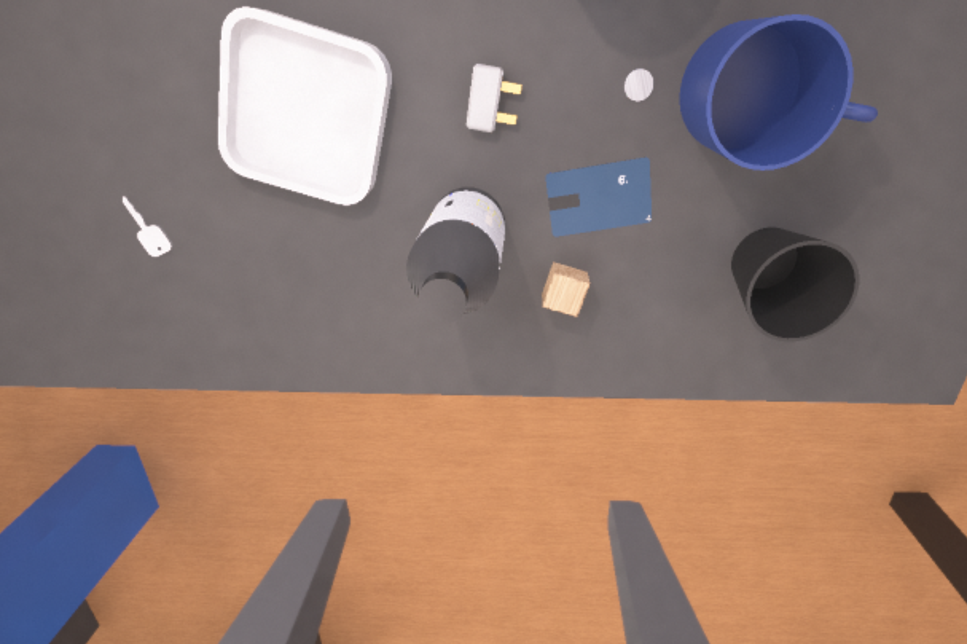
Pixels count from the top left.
Input: Compared with the jaws, is the coin seen at (x=639, y=85) on the left or the right? Format: JSON
Output: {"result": "right"}
Input: Within 2 cm, is the end effector aimed at the plug seen at (x=488, y=98)? Format: JSON
Output: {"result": false}
Input: Am I closer to the mug seen at (x=770, y=90) or to the cube seen at (x=564, y=289)? Format: JSON
Output: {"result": "cube"}
Input: How far forward along the approach axis does the card seen at (x=599, y=196) sit relative to the gripper's fingertips? In centimeters, please. Format: JSON
Output: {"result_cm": 40.0}
